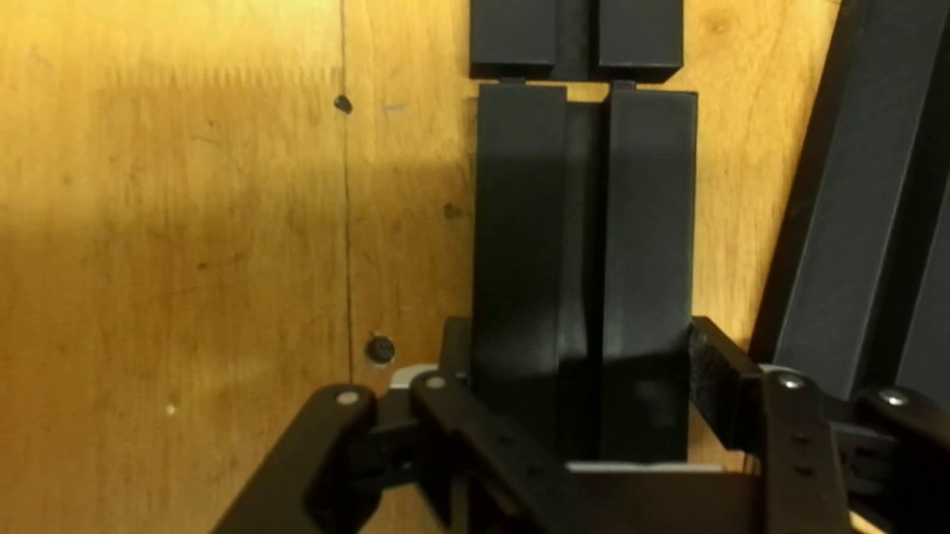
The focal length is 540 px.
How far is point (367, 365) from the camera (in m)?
0.169
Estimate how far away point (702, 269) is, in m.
0.176
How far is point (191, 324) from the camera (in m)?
0.166
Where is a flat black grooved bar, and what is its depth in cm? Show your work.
Location: (650, 222)
Endpoints: (604, 275), (692, 277)
Size in pixels = sqrt((692 - 604)**2 + (277 - 275)**2) = 88 px
Actual size ~ 2.5 cm
Depth = focal length * actual size / size in pixels = 540 * 2.5 / 88 = 15.3 cm
